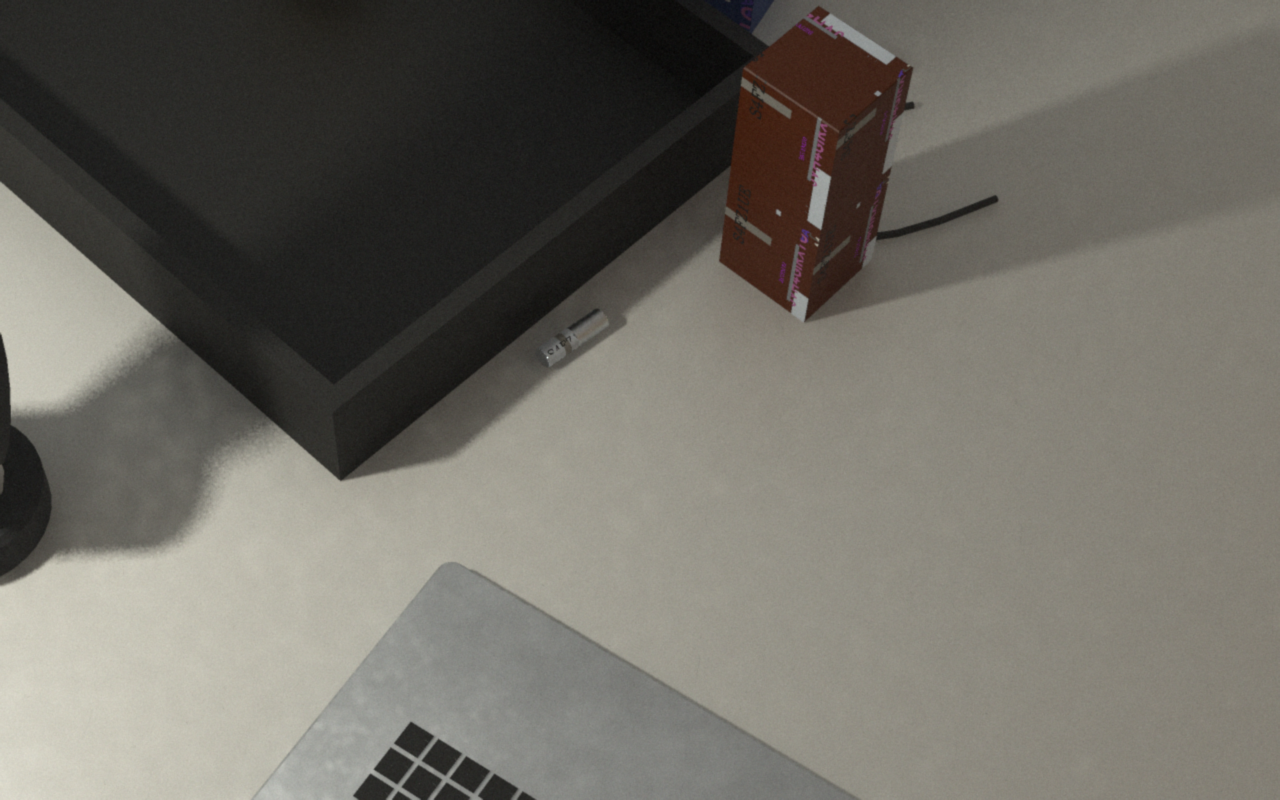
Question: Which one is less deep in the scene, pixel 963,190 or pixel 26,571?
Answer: Pixel 26,571

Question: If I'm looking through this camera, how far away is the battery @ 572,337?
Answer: Roughly 1.39 m

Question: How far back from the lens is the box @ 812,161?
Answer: Roughly 1.30 m

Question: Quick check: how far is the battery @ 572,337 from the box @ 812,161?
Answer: Roughly 0.20 m

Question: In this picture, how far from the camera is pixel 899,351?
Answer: Roughly 1.41 m

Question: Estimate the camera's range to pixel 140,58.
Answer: Roughly 1.52 m

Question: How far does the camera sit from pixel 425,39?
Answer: Roughly 1.54 m

